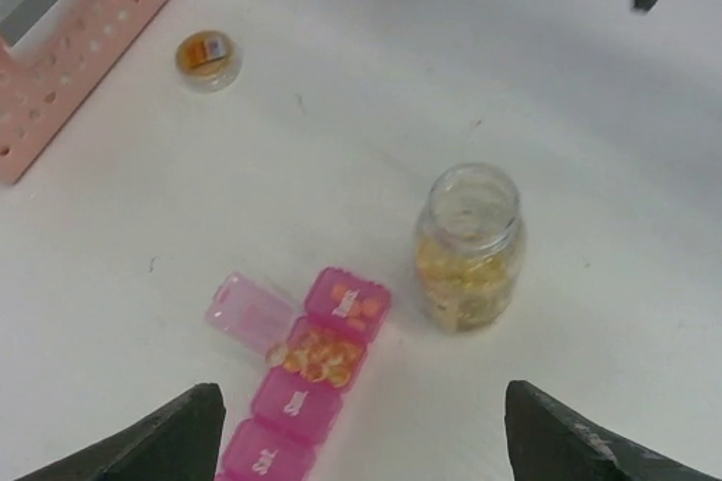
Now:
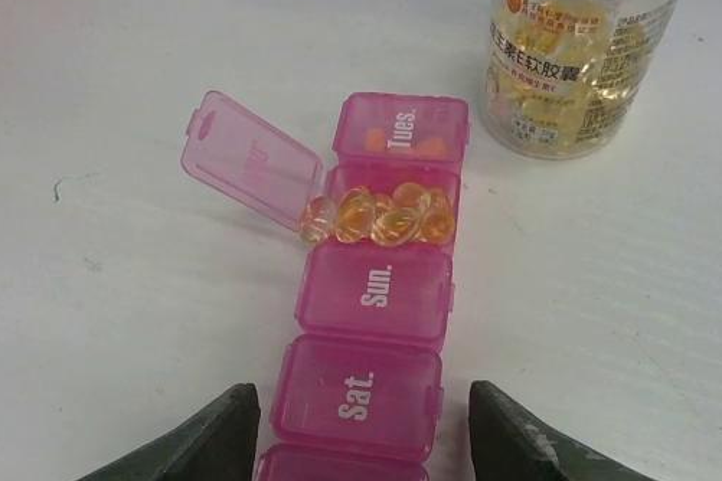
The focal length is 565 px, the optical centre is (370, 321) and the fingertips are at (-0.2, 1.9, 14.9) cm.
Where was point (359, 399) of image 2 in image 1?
[265, 463]
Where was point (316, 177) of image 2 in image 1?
[287, 322]
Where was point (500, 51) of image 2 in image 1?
[417, 268]
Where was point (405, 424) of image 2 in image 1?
out of view
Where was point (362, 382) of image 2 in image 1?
[269, 454]
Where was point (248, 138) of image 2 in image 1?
[249, 301]
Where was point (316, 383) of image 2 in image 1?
[247, 448]
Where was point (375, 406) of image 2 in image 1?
[272, 468]
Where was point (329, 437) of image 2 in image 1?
[244, 478]
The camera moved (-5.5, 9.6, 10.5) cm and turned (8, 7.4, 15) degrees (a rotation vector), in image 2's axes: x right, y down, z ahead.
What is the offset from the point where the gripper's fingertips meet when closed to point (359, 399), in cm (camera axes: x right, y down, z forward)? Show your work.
In image 1: (265, 463)
Lens distortion: small
Without the rotation = (265, 463) rotated by (-8, -7.4, -15) degrees = (236, 590)
Disparity in y = 590 - 399 = 191 px
Pixels from centre = 590 - 321 = 269 px
Depth = (focal length × move down - pixels from centre × move ahead) / disparity = (565 × 9.6 - 269 × 10.5) / 191 = (5424 - 2824.5) / 191 = 2599.5 / 191 = 13.6 cm
Right of the camera = (x - centre x) × depth / focal length = (359 - 370) × 13.6 / 565 = -0.3 cm
Down from the camera = (y - centre y) × depth / focal length = (399 - 321) × 13.6 / 565 = 1.9 cm
From the fingertips = (right, down, depth) - fingertips = (-0.3, 1.9, 13.6) - (-0.2, 1.9, 14.9) = (-0.1, 0.0, -1.3) cm
Is that point where the fingertips would close? maybe
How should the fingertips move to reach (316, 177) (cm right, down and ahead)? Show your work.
In image 1: (287, 322)
Lens distortion: small
Without the rotation = (287, 322) rotated by (-8, -7.4, -15) degrees = (224, 434)
Disparity in y = 434 - 177 = 257 px
Pixels from centre = 434 - 321 = 113 px
Depth = (focal length × move down - pixels from centre × move ahead) / disparity = (565 × 9.6 - 113 × 10.5) / 257 = (5424 - 1186.5) / 257 = 4237.5 / 257 = 16.5 cm
Right of the camera = (x - centre x) × depth / focal length = (316 - 370) × 16.5 / 565 = -1.6 cm
Down from the camera = (y - centre y) × depth / focal length = (177 - 321) × 16.5 / 565 = -4.2 cm
From the fingertips = (right, down, depth) - fingertips = (-1.6, -4.2, 16.5) - (-0.2, 1.9, 14.9) = (-1.4, -6.1, 1.6) cm
Is that point where the fingertips would close? no
